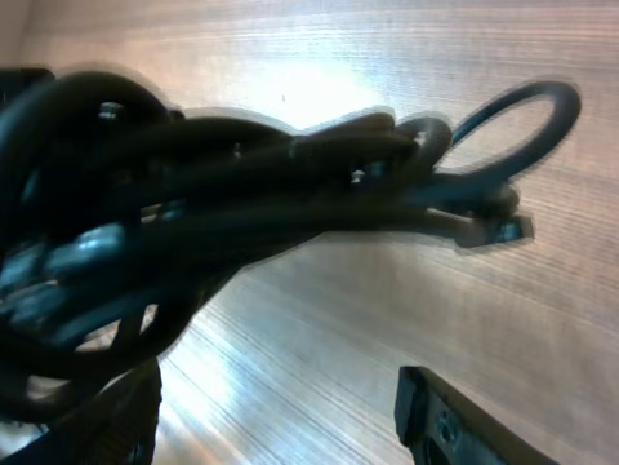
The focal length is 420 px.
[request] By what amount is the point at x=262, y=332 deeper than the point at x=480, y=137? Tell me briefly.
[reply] 69 mm farther.
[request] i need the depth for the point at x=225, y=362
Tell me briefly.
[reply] 359 mm, roughly.
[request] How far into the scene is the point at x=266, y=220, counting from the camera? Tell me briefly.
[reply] Maybe 100 mm.
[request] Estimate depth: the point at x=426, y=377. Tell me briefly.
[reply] It's about 86 mm away.
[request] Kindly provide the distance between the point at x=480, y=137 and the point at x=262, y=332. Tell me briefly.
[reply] It comes to 217 mm.
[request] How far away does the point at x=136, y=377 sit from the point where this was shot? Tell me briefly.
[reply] Roughly 80 mm from the viewpoint.
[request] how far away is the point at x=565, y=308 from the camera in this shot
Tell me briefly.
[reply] Around 239 mm.
